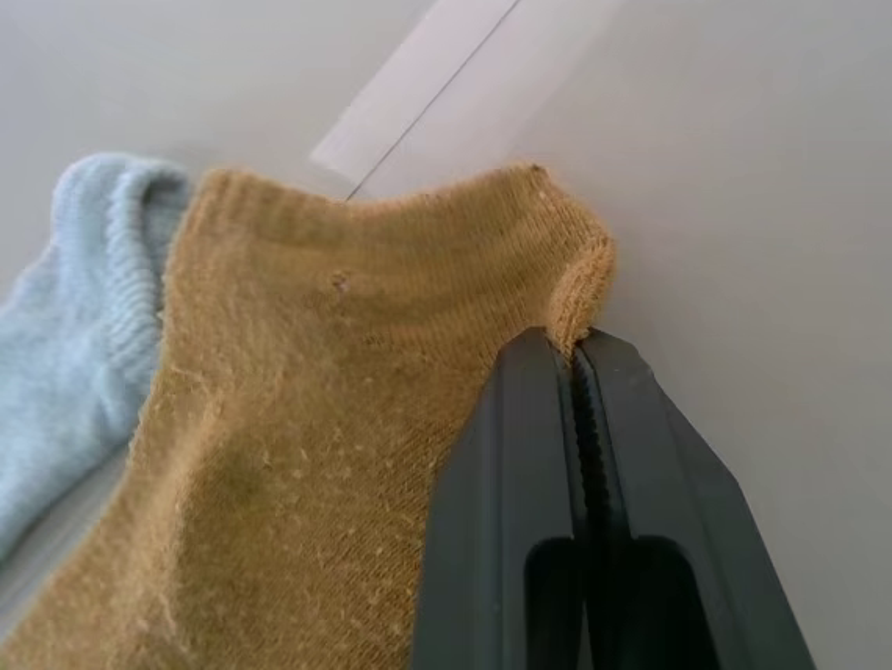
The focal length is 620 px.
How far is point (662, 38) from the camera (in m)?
0.134
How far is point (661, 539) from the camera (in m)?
0.058
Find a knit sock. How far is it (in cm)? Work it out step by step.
Pixel: (82, 313)
Opposite edges: (46, 506), (112, 155)
Size in pixels = √((112 - 46)² + (506 - 155)²) = 357 px
Real size ≈ 8.7 cm
Depth = focal length · real size / size in pixels = 620 · 8.7 / 357 = 15.1 cm
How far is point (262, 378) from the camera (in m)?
0.102
